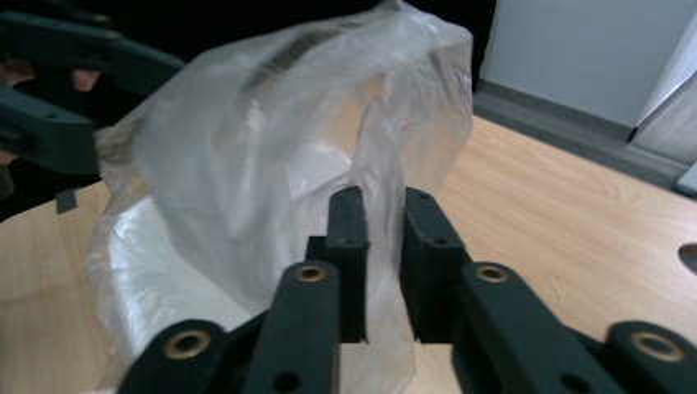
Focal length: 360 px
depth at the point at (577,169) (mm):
430
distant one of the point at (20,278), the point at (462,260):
point at (20,278)
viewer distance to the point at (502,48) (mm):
1703
